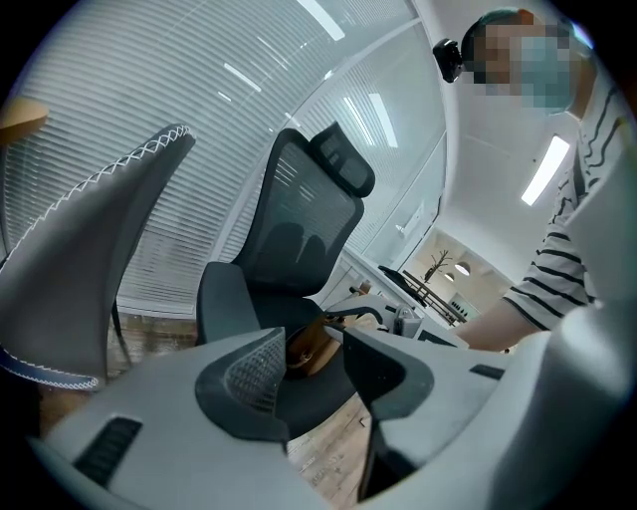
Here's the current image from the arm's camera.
Say which is more distant from the camera: the surface at column 284, row 173 or the surface at column 419, row 162. -> I'd go with the surface at column 419, row 162.
how far is the surface at column 302, row 227 from the surface at column 367, row 120 in real life -> That's roughly 0.652 meters.
What's the distance to the surface at column 380, row 195 from the camera position? -> Maybe 1.003 meters.
